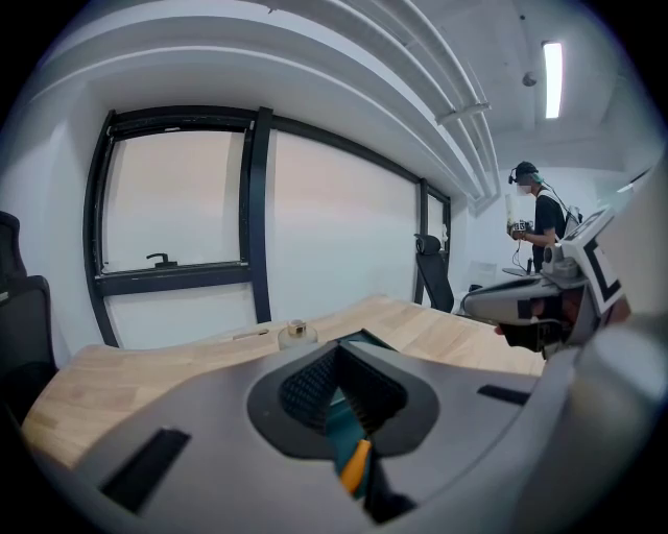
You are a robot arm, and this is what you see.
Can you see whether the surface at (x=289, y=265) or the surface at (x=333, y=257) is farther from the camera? The surface at (x=333, y=257).
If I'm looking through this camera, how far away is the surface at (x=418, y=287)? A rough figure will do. About 178cm.
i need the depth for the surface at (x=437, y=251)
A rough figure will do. About 119cm.
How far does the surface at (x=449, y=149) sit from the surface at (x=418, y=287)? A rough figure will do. About 155cm.
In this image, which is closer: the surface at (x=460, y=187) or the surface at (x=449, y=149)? The surface at (x=449, y=149).
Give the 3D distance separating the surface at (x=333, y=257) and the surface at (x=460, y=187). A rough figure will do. About 210cm.
